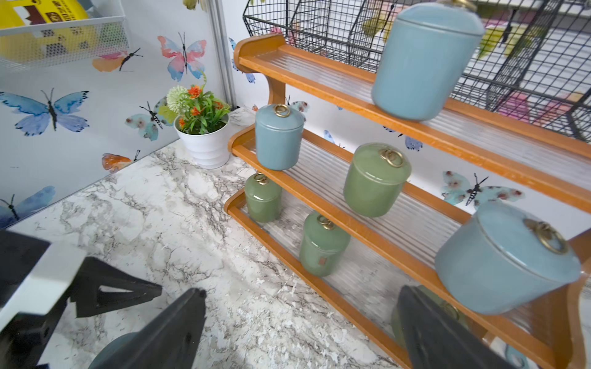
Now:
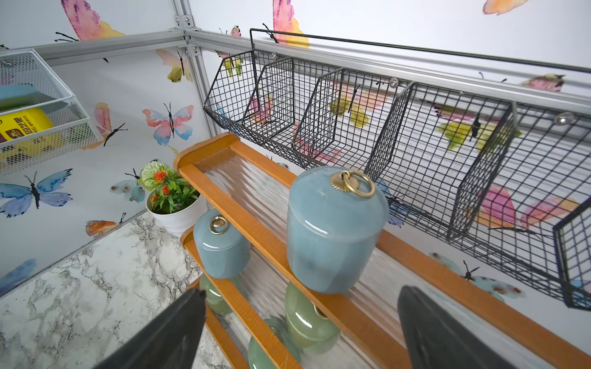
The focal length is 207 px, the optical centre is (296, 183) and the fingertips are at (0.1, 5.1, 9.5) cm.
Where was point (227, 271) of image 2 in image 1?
[284, 161]
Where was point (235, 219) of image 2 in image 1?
[315, 87]
